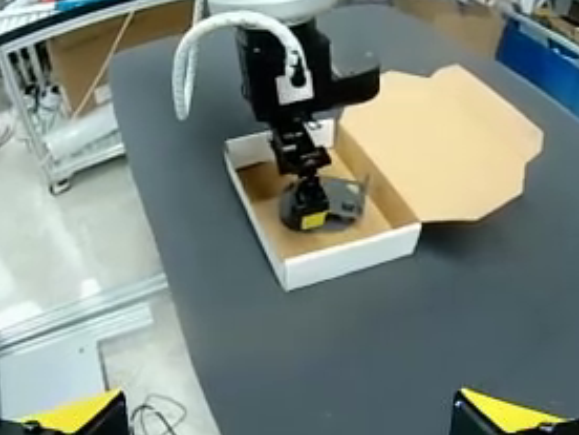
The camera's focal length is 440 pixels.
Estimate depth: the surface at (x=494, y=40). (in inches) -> The surface at (x=494, y=40) sits about 83.4 in away.
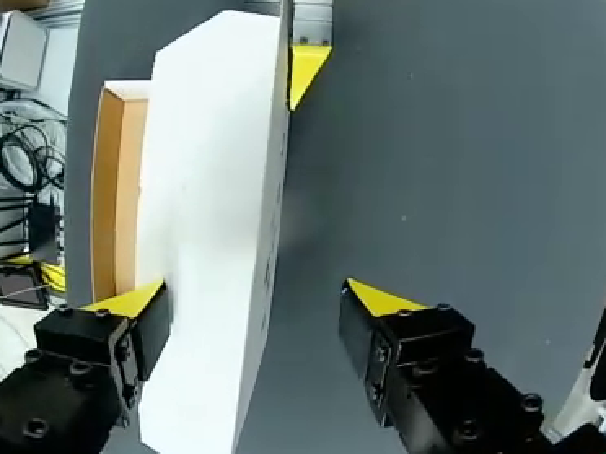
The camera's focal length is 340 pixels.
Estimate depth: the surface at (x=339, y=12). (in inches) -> The surface at (x=339, y=12) sits about 10.2 in away.
